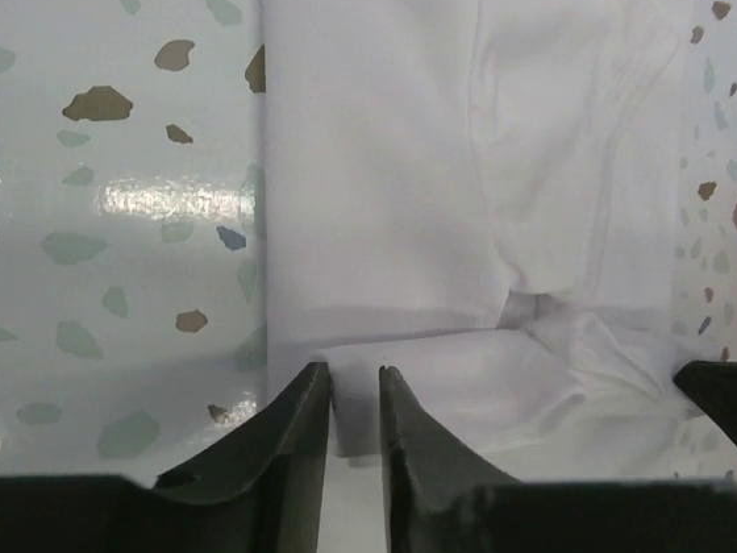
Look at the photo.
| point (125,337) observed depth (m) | 0.167 |
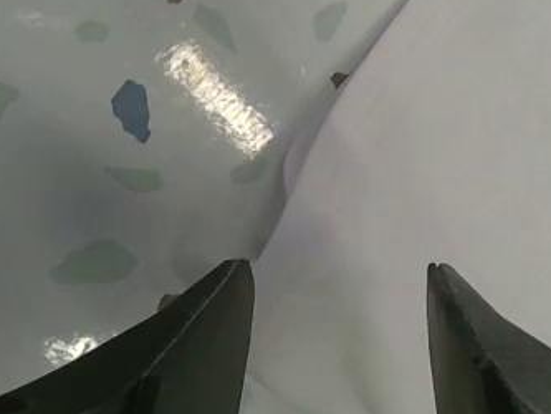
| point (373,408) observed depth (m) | 0.215 |
